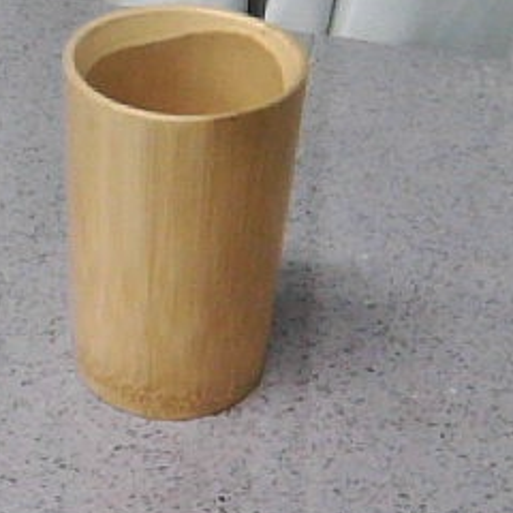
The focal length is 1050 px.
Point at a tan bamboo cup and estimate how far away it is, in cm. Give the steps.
Location: (182, 95)
Edge pixels: (185, 7), (185, 417)
Size in pixels = 417 - 7 = 410 px
Actual size ≈ 14.8 cm
Distance = focal length × actual size / size in pixels = 1050 × 14.8 / 410 = 37.9 cm
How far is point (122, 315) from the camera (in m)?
0.372
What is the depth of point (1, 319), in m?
0.444
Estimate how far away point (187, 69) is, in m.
0.380
